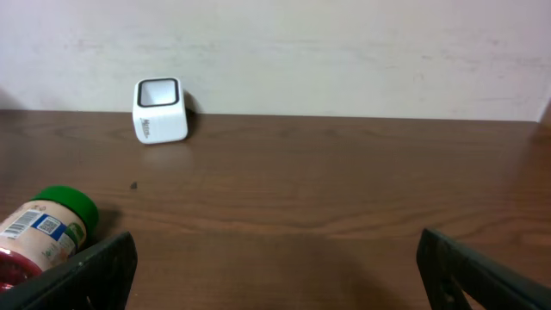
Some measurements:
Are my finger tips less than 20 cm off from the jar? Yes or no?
No

